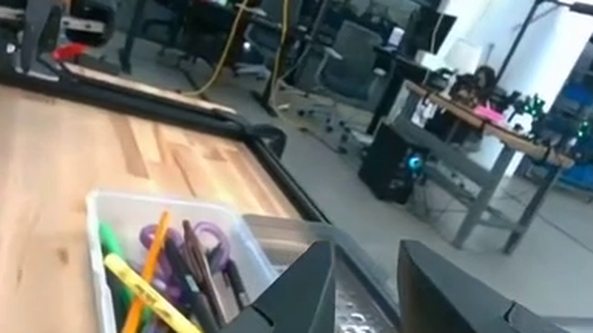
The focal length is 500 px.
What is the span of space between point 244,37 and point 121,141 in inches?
152.80

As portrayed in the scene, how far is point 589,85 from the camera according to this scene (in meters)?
4.949

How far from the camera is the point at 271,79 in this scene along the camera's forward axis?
4.494m

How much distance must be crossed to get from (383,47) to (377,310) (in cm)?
389.6

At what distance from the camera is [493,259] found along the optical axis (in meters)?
3.174

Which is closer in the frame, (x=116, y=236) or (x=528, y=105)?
(x=116, y=236)

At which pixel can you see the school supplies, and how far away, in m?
[153,292], 0.335 m

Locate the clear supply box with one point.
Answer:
(102, 265)

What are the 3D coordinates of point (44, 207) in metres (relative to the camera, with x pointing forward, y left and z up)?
(0.440, 0.214, -0.035)

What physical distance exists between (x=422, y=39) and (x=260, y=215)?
3.452 metres

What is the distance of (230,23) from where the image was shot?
14.079 feet

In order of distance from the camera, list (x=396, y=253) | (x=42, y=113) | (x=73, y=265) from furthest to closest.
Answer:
(x=396, y=253) > (x=42, y=113) > (x=73, y=265)

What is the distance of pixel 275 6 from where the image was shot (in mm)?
4381

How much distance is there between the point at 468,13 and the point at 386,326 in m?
5.026

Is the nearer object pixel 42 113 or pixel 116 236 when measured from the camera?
pixel 116 236

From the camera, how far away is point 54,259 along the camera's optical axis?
1.254 ft

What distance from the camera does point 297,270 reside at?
90 mm

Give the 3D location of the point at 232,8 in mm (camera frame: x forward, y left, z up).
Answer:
(4152, 507, 1276)

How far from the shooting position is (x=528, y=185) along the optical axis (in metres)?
3.699
